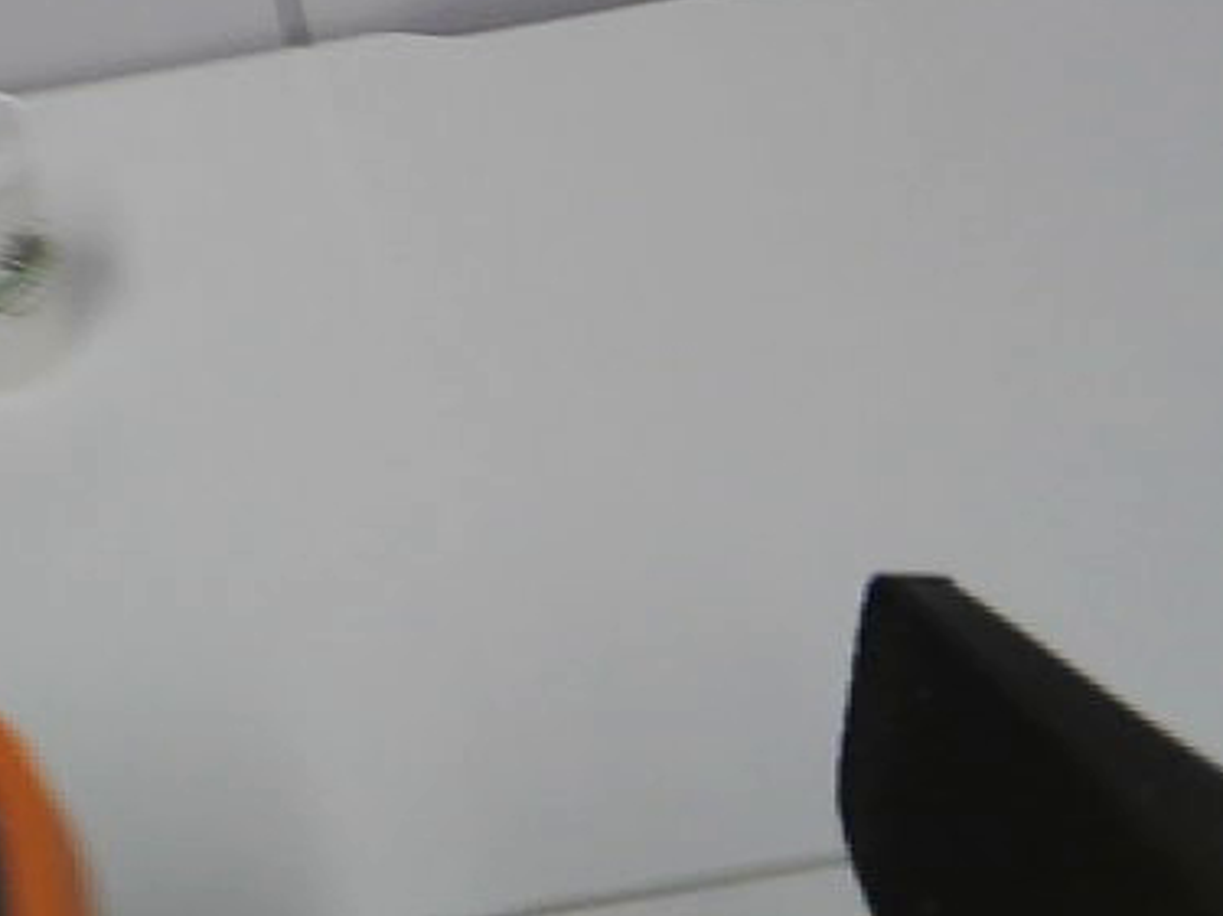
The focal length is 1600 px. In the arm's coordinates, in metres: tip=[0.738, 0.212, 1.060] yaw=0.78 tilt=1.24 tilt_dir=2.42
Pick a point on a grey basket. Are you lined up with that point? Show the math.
Grey basket: at (11, 871)
Where the gripper would land if lowered vertically: below the image
Error right in the image ≈ -0.096 m
Error up in the image ≈ 0.085 m
Image right, in the arm's axes = (cos(yaw), sin(yaw)) = (cos(0.78), sin(0.78)) = (0.711, 0.703)
Image up, in the arm's axes = (-sin(yaw), cos(yaw)) = (-0.703, 0.711)
Move = error right * image right + error up * image up = -0.096 * (0.711, 0.703) + 0.085 * (-0.703, 0.711) = (-0.128, -0.007) m
Target = tip + move = (0.738, 0.212) + (-0.128, -0.007) = (0.610, 0.205) m
Length of the move = sqrt((-0.128)^2 + (-0.007)^2) = 0.128 m
Lined up (within 0.02 m)? 0.128 >= 0.02, so no
